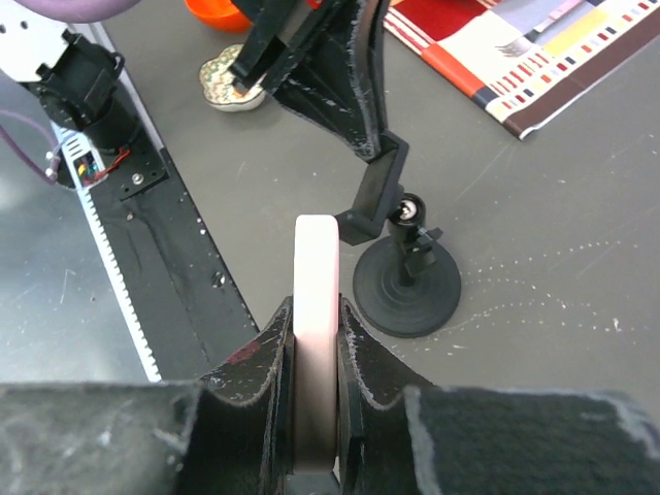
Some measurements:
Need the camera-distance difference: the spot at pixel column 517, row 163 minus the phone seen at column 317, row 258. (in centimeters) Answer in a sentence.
The additional distance from the camera to the spot at pixel column 517, row 163, beyond the phone seen at column 317, row 258, is 36 cm.
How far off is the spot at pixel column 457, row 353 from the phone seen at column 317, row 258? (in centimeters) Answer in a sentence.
In the real scene, the phone seen at column 317, row 258 and the spot at pixel column 457, row 353 are separated by 34 cm, point to point.
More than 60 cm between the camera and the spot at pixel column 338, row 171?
no
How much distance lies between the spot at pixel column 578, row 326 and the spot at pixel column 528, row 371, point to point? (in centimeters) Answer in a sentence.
The 3D distance between the spot at pixel column 578, row 326 and the spot at pixel column 528, row 371 comes to 7 cm.
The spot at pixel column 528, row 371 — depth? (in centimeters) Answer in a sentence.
From the viewpoint of this photo, the spot at pixel column 528, row 371 is 39 cm away.
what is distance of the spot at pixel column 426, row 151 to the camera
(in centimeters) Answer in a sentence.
The camera is separated from the spot at pixel column 426, row 151 by 48 cm.
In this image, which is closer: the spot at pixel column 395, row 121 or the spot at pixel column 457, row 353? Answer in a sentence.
Checking the spot at pixel column 395, row 121 against the spot at pixel column 457, row 353, the one with less depth is the spot at pixel column 457, row 353.
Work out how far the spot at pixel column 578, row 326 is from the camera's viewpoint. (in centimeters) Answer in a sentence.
The spot at pixel column 578, row 326 is at a depth of 40 cm.
